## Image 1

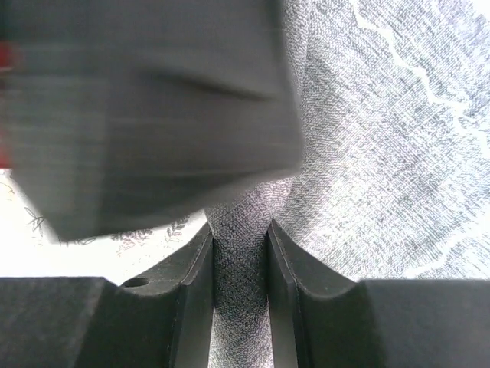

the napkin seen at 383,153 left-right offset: right: 6.8 cm
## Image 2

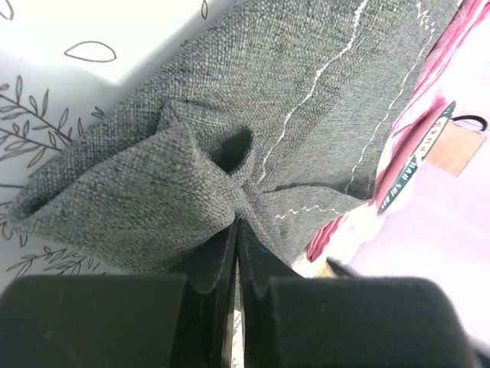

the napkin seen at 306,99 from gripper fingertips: 6.6 cm
